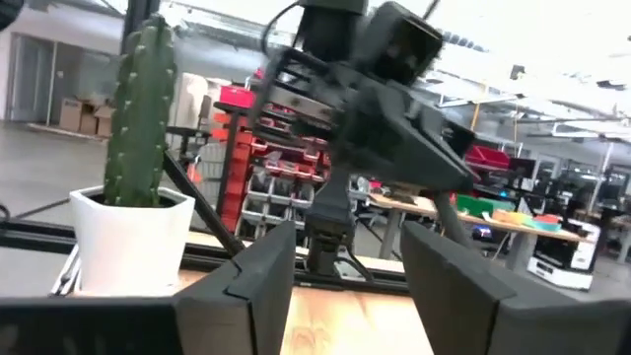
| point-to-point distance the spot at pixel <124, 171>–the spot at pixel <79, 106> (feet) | 20.5 |
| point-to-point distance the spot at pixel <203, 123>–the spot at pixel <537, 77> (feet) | 16.8 |
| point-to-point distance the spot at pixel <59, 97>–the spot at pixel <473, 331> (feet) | 22.1 |
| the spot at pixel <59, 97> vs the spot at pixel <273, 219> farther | spot at pixel <59, 97> |
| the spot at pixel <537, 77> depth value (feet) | 15.5 |
